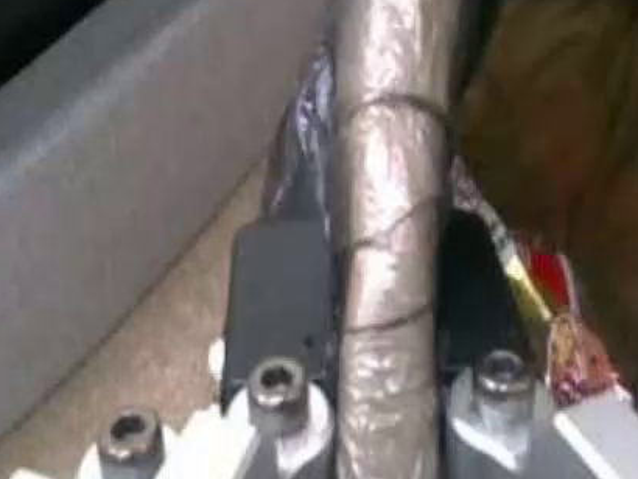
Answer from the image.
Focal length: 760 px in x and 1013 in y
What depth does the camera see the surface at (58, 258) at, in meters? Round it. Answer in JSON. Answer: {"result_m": 0.46}
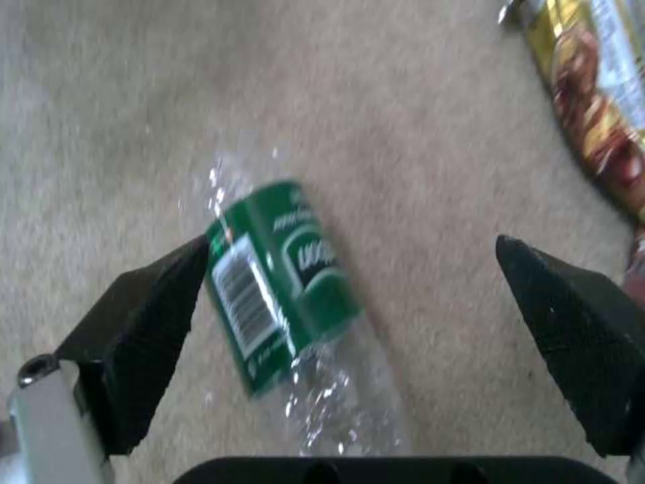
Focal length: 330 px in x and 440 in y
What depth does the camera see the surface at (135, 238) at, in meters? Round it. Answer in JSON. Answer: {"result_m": 0.21}
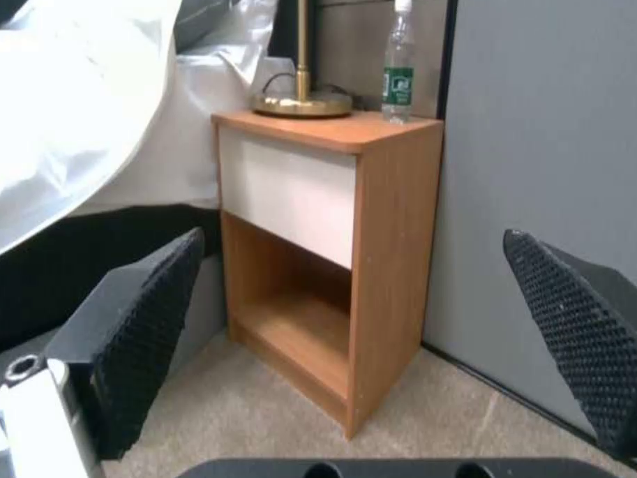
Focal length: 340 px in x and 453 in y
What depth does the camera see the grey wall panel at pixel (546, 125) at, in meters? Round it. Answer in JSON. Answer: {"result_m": 0.60}
